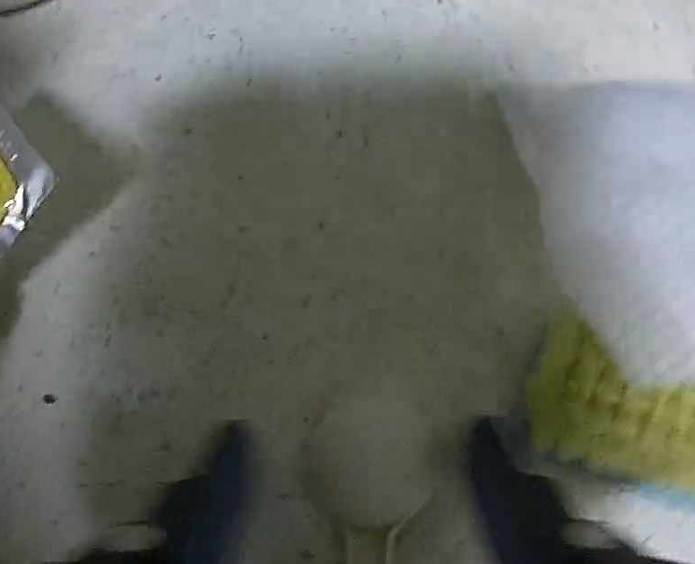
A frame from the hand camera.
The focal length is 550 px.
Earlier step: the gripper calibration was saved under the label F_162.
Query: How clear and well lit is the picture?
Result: It is rather blurry, with a large dim shadow over the middle and brighter areas around the edges.
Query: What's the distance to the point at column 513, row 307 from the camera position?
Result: It's 148 mm away.
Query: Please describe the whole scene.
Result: Two dark gripper fingers reach in from the bottom over a pale surface dotted with dark specks, with a pale round object on a stem between them. A yellow item partly covered by a white sheet is on the right, and part of a shiny clear wrapper with something yellow is at the left edge. A large shadow covers the middle.
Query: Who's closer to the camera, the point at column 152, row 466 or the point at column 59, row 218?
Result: The point at column 152, row 466, I think.
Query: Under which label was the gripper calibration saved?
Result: F_162
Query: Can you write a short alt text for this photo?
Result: A gripper's two dark fingers over a pale, speckled surface, with a pale round object between them and yellow items at the sides.
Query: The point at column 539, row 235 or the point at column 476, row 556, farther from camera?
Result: The farther one is the point at column 539, row 235.
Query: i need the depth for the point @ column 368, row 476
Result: The depth is 135 mm.
